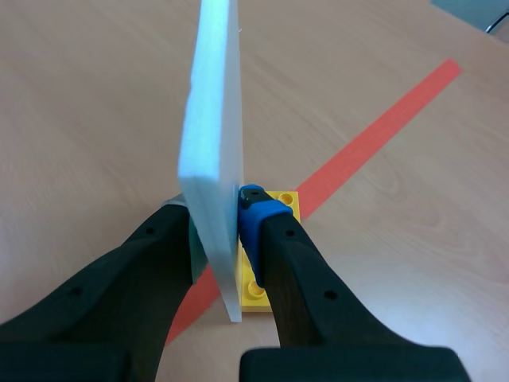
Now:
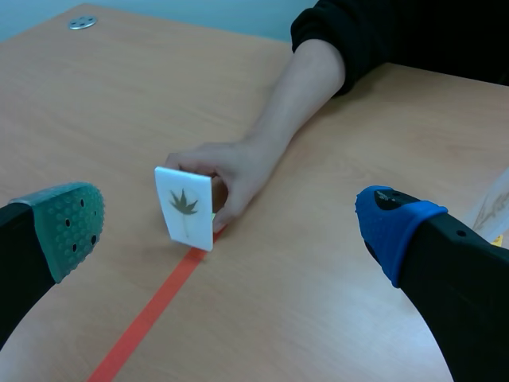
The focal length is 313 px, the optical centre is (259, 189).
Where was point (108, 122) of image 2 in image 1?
[62, 17]
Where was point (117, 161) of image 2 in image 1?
[42, 94]
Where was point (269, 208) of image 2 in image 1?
hidden
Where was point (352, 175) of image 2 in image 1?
[474, 278]
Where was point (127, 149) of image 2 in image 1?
[72, 76]
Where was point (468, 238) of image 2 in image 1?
on the gripper
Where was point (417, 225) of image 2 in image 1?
on the gripper
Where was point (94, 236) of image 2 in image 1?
on the gripper
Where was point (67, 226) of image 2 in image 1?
on the gripper
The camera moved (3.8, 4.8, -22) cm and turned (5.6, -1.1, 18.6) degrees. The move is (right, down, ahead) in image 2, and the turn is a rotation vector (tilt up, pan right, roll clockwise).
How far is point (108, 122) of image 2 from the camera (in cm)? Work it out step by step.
In image 1: (62, 17)
Lens distortion: small
Corrected for the turn = (62, 17) rotated by (-5.6, 1.1, -18.6) degrees = (40, 122)
Shift in x = 40 − 108 = -68 px
Pixels from centre = 40 − 259 = -219 px
Depth = (focal length × move right − pixels from centre × move ahead) ÷ shift = (313 × 3.8 − (-219) × (-22)) ÷ (-68) = (1189.4 − 4818) ÷ (-68) = -3628.6 ÷ (-68) = 53.4 cm
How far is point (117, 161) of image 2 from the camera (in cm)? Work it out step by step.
In image 1: (42, 94)
Lens distortion: small
Corrected for the turn = (42, 94) rotated by (-5.6, 1.1, -18.6) degrees = (40, 198)
Shift in x = 40 − 117 = -77 px
Pixels from centre = 40 − 259 = -219 px
Depth = (focal length × move right − pixels from centre × move ahead) ÷ shift = (313 × 3.8 − (-219) × (-22)) ÷ (-77) = (1189.4 − 4818) ÷ (-77) = -3628.6 ÷ (-77) = 47.1 cm
